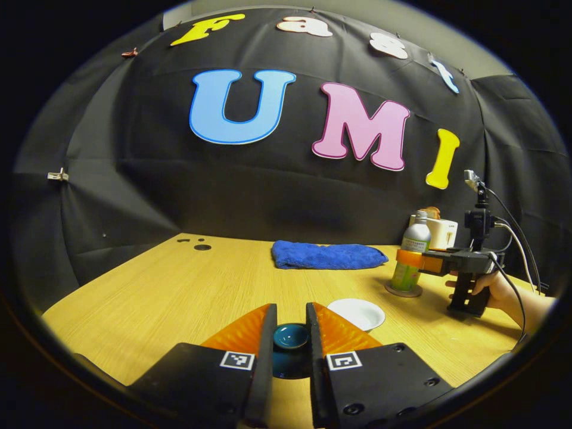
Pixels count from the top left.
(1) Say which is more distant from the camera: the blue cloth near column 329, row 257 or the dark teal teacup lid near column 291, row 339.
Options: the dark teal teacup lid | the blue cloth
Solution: the blue cloth
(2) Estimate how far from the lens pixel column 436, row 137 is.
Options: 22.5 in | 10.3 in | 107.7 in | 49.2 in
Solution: 22.5 in
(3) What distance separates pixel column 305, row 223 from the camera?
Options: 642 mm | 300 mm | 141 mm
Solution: 642 mm
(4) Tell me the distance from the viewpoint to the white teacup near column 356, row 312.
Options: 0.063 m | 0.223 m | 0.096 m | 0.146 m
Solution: 0.223 m
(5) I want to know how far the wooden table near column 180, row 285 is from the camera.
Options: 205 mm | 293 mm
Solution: 293 mm
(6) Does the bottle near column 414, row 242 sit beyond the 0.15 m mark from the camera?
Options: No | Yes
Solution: Yes
